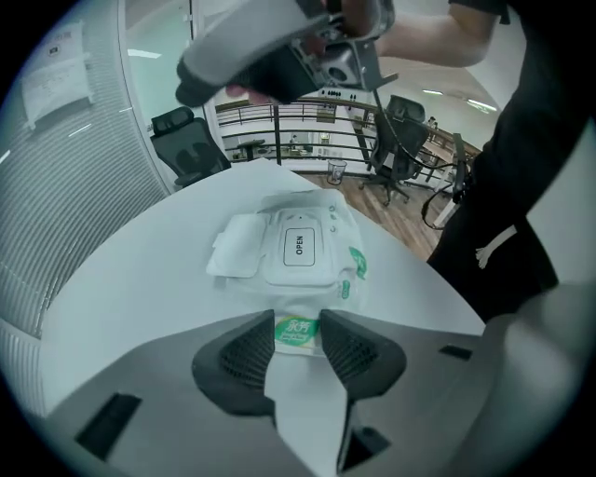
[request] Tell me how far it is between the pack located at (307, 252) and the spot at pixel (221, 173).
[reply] Approx. 34.4 centimeters
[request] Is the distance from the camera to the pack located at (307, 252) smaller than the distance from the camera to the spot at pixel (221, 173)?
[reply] Yes
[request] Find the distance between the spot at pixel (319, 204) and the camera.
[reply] Approx. 17.8 centimeters
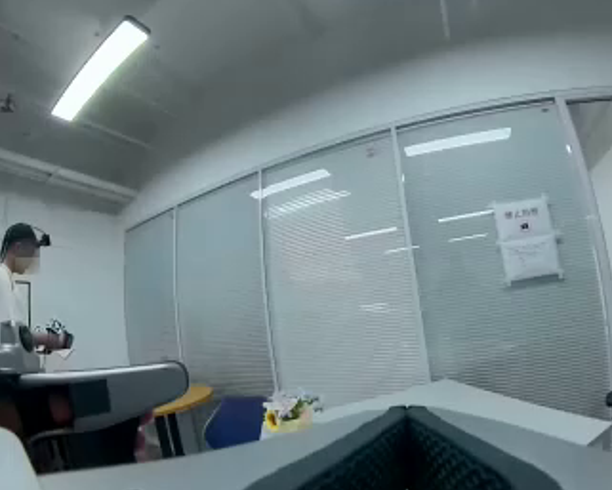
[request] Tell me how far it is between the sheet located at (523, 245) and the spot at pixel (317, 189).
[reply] Approx. 150.4 centimeters
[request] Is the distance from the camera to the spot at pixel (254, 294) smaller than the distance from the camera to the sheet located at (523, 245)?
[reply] No
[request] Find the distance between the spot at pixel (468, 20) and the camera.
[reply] Approx. 177.2 centimeters
